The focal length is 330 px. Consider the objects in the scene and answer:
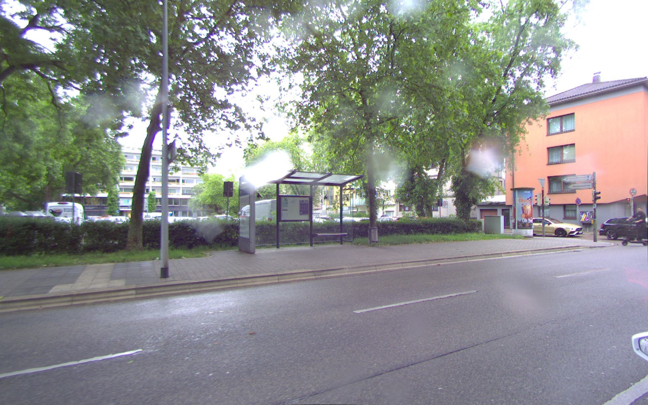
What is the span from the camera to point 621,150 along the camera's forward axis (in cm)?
2799

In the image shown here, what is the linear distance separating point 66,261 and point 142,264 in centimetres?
222

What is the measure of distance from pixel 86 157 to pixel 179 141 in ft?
153

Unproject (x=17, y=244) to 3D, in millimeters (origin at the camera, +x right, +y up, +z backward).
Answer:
(-9840, -1222, -10568)

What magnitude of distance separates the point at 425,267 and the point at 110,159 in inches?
2090

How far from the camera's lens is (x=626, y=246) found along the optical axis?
1449 centimetres

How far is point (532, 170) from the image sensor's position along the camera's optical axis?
111 ft

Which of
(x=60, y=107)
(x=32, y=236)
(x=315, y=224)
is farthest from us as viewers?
(x=60, y=107)

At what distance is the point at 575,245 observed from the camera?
50.8 feet

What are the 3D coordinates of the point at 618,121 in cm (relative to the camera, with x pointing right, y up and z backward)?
(2476, 682, -2816)

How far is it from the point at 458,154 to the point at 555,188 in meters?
18.3

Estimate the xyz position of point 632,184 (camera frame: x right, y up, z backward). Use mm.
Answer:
(25235, 1660, -27425)

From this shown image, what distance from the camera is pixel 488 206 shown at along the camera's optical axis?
126 ft

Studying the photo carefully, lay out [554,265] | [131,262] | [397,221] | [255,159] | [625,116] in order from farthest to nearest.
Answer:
1. [255,159]
2. [625,116]
3. [397,221]
4. [554,265]
5. [131,262]

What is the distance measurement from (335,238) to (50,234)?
37.4 ft

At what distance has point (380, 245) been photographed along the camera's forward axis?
13.0m

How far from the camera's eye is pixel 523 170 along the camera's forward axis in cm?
3454

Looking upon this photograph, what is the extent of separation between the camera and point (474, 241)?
1512 cm

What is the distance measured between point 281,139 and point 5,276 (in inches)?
1353

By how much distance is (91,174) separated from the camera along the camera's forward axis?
53.5 meters

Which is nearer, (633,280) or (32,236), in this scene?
(633,280)

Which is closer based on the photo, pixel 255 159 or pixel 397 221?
pixel 397 221

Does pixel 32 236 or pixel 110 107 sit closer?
pixel 110 107
